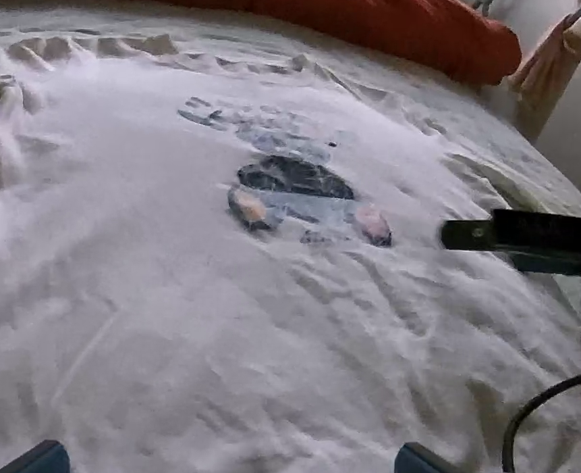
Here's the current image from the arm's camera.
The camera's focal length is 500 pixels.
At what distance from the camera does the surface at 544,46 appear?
72.6 inches
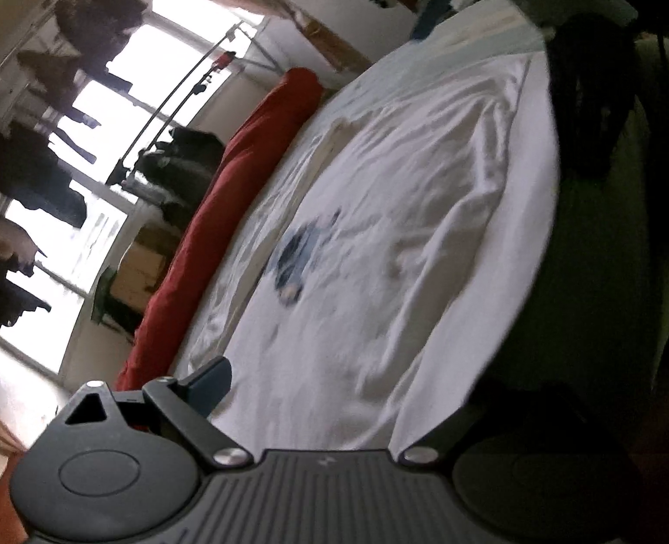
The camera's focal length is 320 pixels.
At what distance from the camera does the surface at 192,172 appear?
57.6 inches
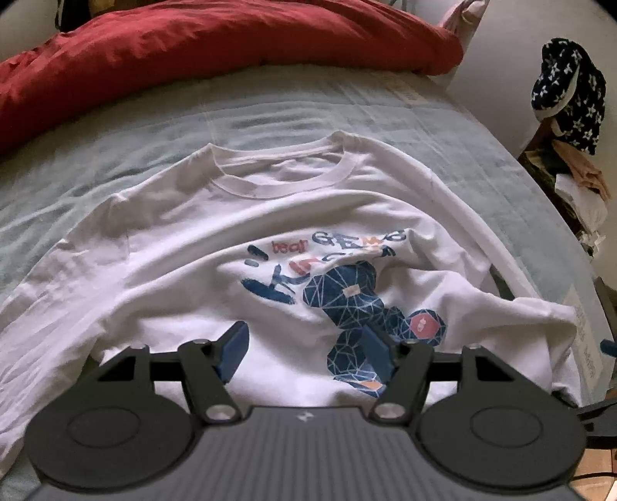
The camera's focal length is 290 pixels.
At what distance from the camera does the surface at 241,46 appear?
14.7 inches
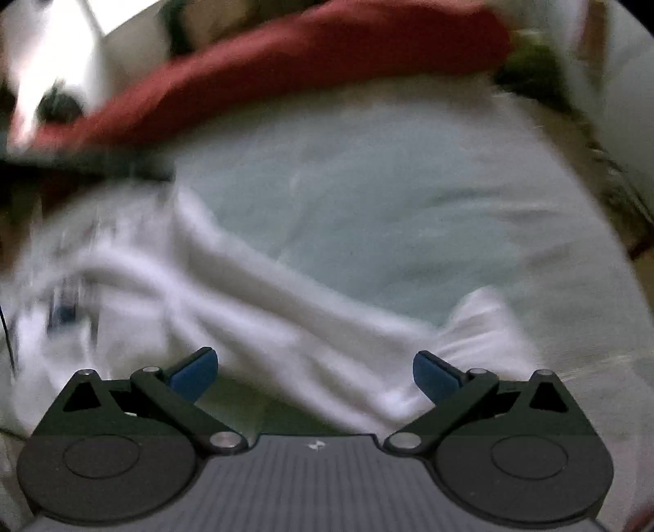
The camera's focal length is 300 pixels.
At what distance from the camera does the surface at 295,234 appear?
10.6 inches
